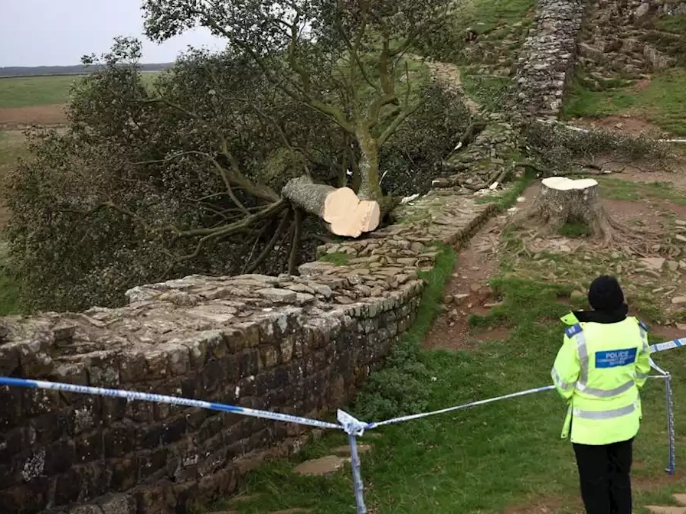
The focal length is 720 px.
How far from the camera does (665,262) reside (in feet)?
33.3

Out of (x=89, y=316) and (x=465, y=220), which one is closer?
(x=89, y=316)

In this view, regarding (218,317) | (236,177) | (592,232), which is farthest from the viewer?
(236,177)

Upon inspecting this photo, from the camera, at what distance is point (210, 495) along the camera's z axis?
19.3ft

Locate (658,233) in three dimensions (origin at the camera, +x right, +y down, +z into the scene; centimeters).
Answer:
(499, -37, 1102)

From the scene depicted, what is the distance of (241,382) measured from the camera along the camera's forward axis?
20.7ft

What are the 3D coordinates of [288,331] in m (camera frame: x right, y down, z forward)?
(-0.51, 0.70, 6.82)

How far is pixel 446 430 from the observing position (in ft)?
23.4

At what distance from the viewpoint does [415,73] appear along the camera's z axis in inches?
1000

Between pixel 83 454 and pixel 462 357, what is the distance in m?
4.72

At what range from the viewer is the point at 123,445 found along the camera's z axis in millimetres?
5261

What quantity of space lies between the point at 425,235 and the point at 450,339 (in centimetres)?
240

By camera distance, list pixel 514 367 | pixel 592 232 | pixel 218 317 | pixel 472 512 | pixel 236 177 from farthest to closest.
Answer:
pixel 236 177 > pixel 592 232 > pixel 514 367 > pixel 218 317 > pixel 472 512

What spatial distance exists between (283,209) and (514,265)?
5.39 m

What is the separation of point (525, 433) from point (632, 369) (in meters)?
2.35

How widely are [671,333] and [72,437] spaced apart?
7.01 metres

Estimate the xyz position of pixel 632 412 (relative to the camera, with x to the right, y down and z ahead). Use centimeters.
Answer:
(193, 104, 464)

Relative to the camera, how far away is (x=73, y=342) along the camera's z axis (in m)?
5.46

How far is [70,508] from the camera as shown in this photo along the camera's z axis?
190 inches

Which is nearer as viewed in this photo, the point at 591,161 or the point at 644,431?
the point at 644,431

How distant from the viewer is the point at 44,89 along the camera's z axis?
18894 mm

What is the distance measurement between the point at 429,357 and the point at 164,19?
958 cm

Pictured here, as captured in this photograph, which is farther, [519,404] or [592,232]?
[592,232]
